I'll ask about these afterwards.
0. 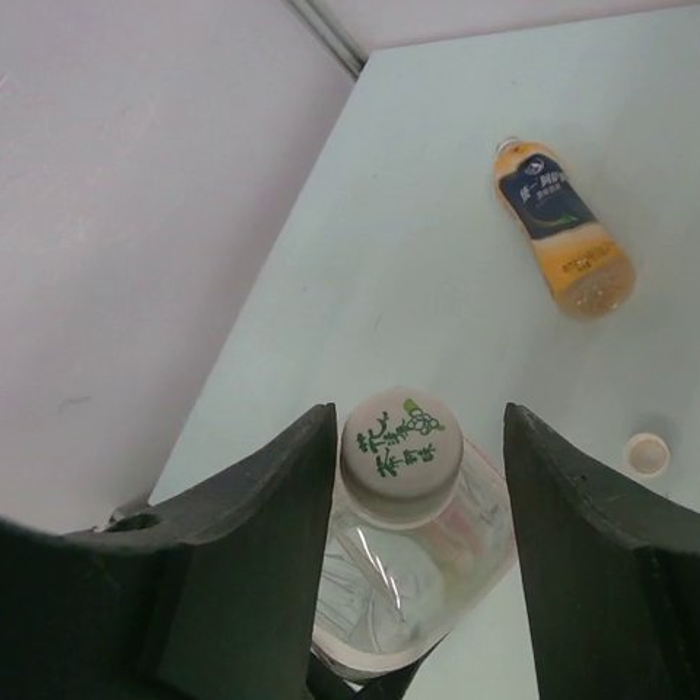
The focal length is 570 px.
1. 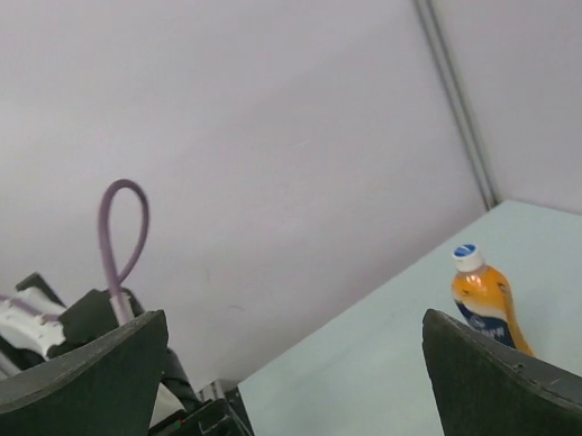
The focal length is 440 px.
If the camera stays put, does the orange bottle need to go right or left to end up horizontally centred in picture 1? Left.
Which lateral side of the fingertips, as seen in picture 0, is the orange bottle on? Right.
